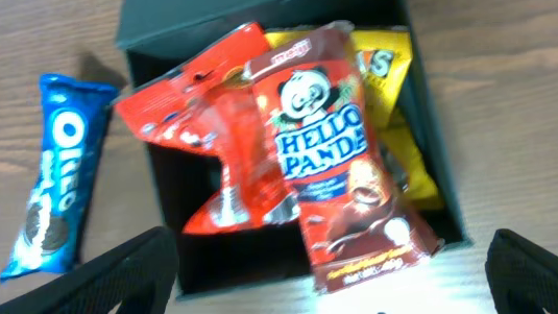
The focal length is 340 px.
Question: Does the end effector need a leftward or rightward shift to align with the blue Oreo packet at (x=74, y=100)?
Answer: Left

Question: Does the end effector need a leftward or rightward shift to align with the red packet at (x=369, y=237)?
Answer: Right

Question: How far in front of the tool tip does the blue Oreo packet at (x=74, y=100) sit along the gripper's axis, ignoring sideways offset? Answer in centimetres.
Answer: 19.6 centimetres

